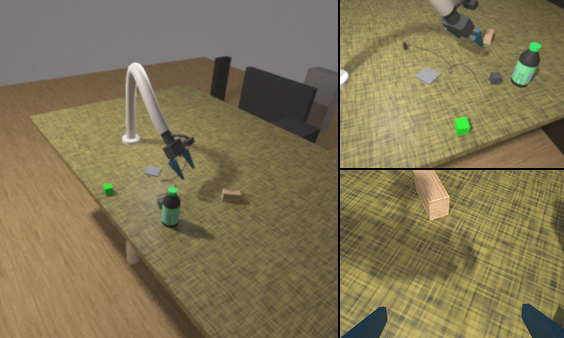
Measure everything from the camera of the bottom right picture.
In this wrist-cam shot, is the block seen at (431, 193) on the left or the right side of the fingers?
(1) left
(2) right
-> 1
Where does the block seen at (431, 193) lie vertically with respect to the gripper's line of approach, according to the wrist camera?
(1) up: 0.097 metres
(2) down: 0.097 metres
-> 1
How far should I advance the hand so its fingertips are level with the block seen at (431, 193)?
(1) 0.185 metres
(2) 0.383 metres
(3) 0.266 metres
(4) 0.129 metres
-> 4
